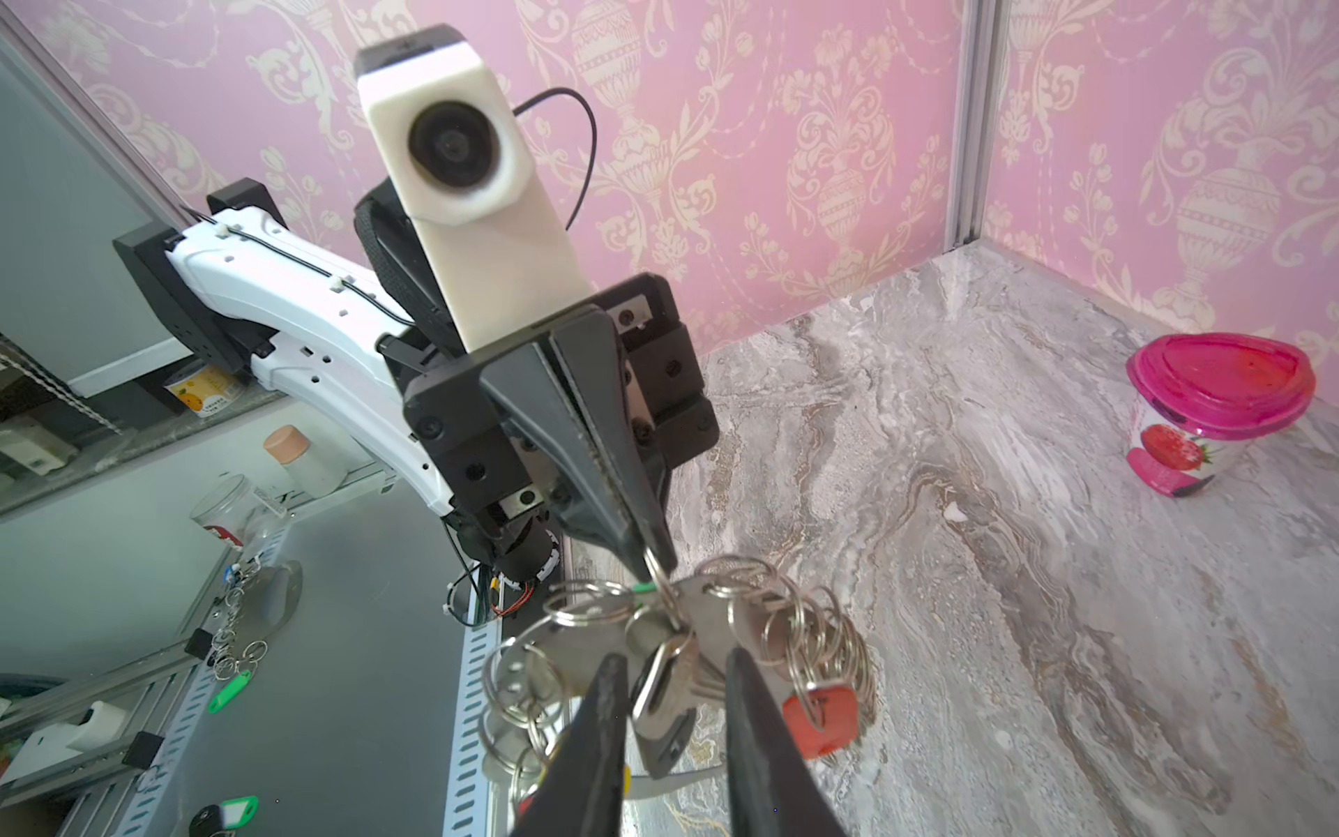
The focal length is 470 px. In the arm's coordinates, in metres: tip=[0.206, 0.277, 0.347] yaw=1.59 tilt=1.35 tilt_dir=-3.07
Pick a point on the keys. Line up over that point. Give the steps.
Keys: pixel (663, 692)
Going straight down, the gripper lands at: (685, 703)
Offset right in the image ≈ -0.004 m
Offset up in the image ≈ 0.002 m
Image right, in the arm's axes = (cos(yaw), sin(yaw)) = (cos(1.59), sin(1.59)) = (-0.019, 1.000)
Image up, in the arm's axes = (-sin(yaw), cos(yaw)) = (-1.000, -0.019)
Move = offset right × image right + offset up × image up = -0.004 × (-0.019, 1.000) + 0.002 × (-1.000, -0.019) = (-0.002, -0.004) m
Goal = tip + move = (0.206, 0.277) + (-0.002, -0.004) = (0.204, 0.273) m
Distance to move = √((-0.002)² + (-0.004)²) = 0.004 m
Already lined up (within 0.02 m)? 0.004 < 0.02, so yes
